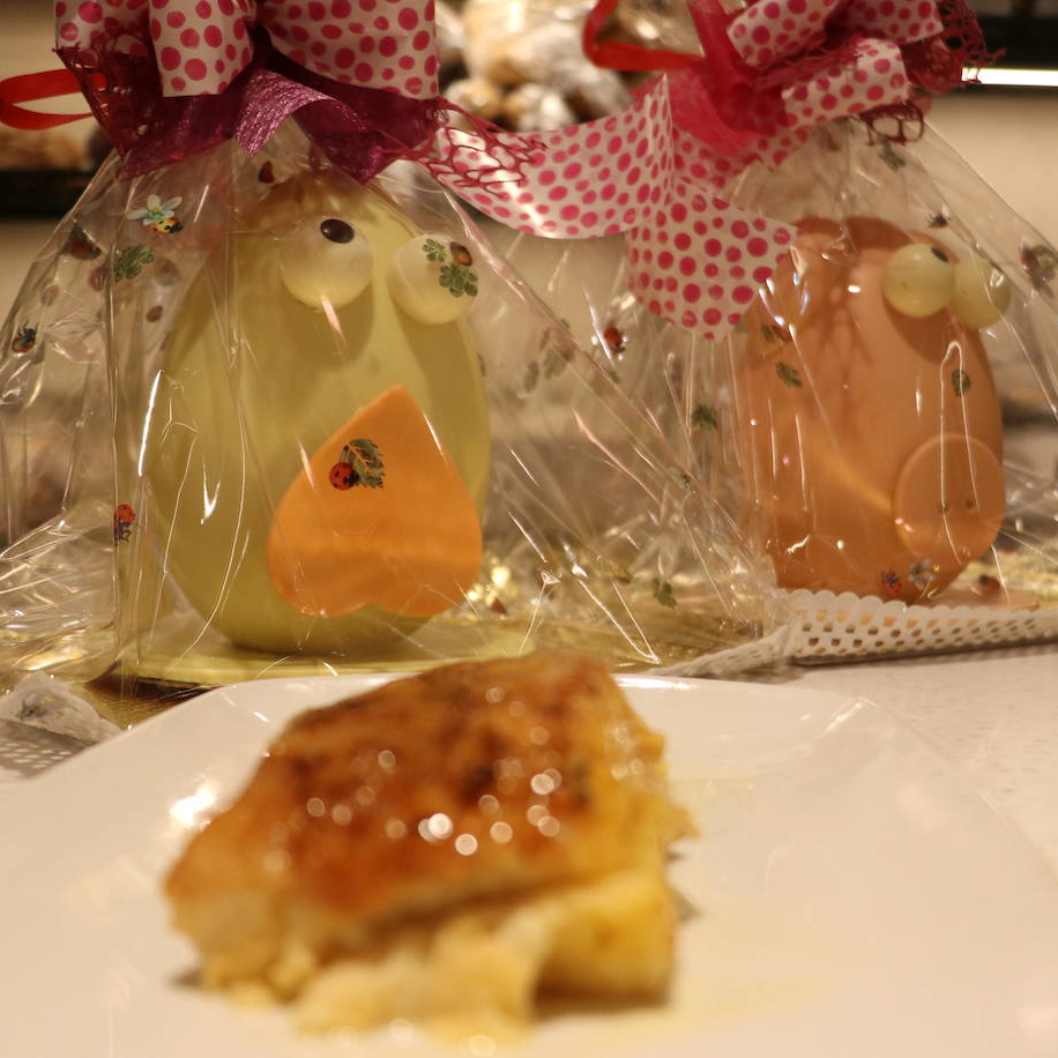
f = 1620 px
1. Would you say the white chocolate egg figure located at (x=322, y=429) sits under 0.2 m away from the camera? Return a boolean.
false
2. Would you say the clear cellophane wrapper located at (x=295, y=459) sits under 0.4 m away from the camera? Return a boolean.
false
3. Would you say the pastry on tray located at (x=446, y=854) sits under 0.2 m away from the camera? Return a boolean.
false
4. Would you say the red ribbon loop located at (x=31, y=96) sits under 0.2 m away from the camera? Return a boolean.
false
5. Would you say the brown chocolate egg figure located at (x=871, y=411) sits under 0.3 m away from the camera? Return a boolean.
false
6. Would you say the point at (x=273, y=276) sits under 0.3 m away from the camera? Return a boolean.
false
